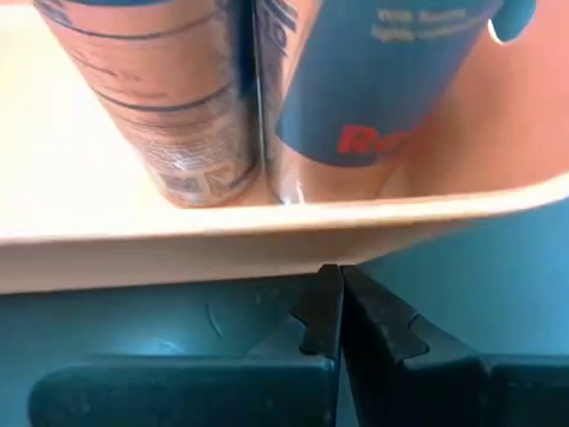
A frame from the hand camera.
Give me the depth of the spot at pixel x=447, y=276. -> About 16.8 centimeters
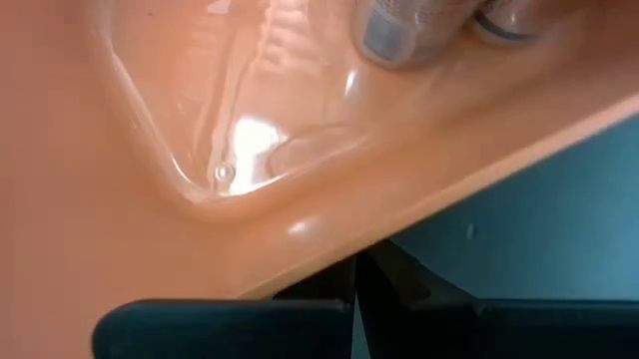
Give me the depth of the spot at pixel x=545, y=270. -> About 17.5 centimeters
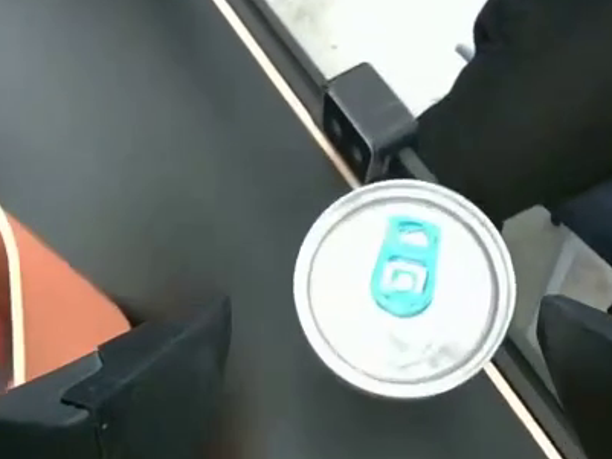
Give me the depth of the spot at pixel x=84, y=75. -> About 30.2 centimeters
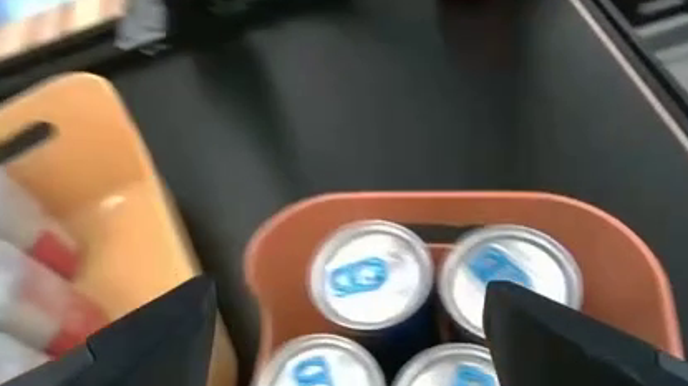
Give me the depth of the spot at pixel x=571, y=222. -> About 25.0 centimeters
